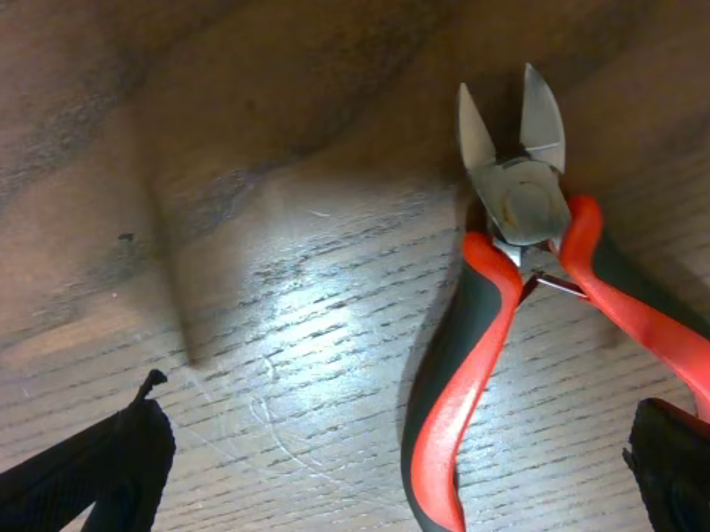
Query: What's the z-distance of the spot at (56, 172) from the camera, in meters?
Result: roughly 0.094 meters
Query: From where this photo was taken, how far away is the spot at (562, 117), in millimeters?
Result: roughly 82 millimeters
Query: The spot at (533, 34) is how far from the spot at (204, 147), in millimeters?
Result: roughly 60 millimeters
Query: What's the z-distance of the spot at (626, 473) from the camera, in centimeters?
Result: roughly 11.8 centimeters
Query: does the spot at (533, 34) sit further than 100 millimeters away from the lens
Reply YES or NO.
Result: NO
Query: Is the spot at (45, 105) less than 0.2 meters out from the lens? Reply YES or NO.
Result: YES
